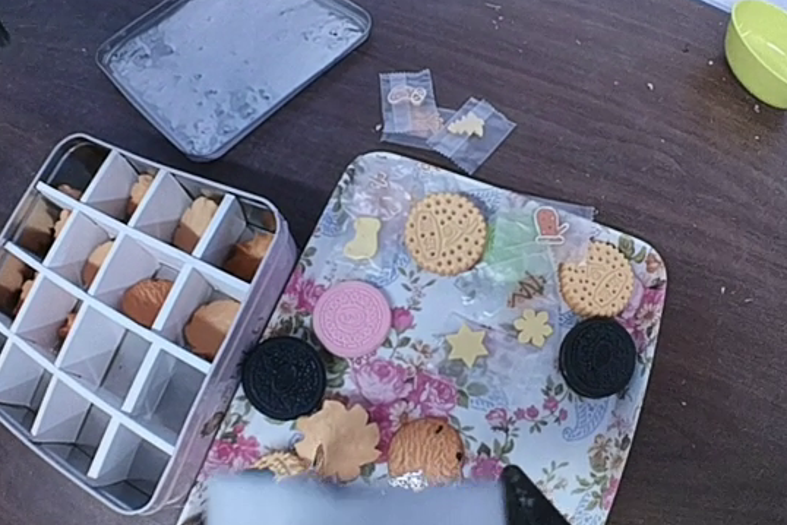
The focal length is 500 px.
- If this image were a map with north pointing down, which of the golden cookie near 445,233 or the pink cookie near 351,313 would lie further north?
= the pink cookie
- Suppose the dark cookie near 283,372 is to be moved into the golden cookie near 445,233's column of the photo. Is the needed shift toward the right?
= yes
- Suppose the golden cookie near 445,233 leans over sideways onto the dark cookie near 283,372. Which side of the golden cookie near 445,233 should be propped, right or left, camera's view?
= left
